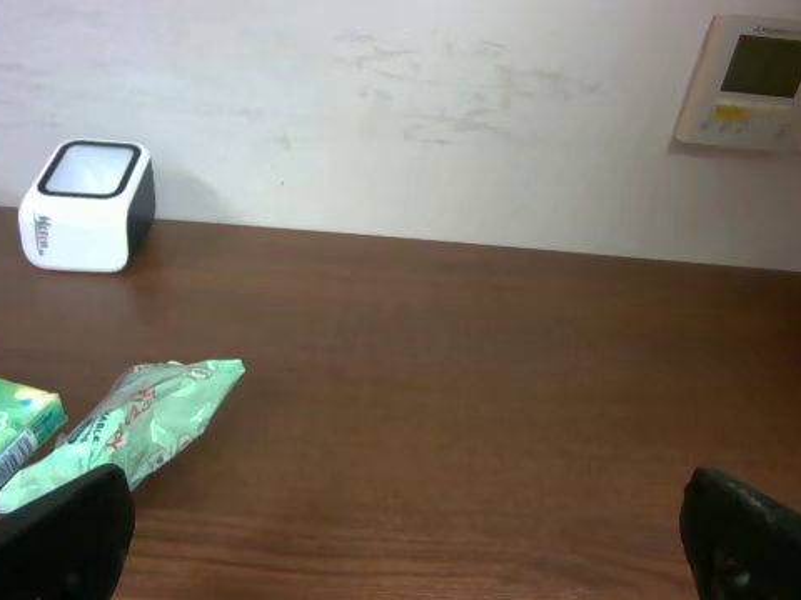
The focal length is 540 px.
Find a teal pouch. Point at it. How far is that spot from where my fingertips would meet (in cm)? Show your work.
Where the fingertips would meet: pixel (397, 496), depth: about 9.5 cm
Teal pouch: pixel (154, 414), depth: about 28.9 cm
Forward = object depth - fingertip depth = 28.9 - 9.5 = 19.4 cm
Right of the fingertips: about -13.1 cm
Down from the fingertips: about 2.7 cm
Total distance = sqrt(forward^2 + right^2 + down^2) = sqrt(19.4^2 + (-13.1)^2 + 2.7^2) = 23.6 cm
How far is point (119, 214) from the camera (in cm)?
47.8
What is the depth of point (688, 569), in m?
0.283
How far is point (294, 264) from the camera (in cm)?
55.2
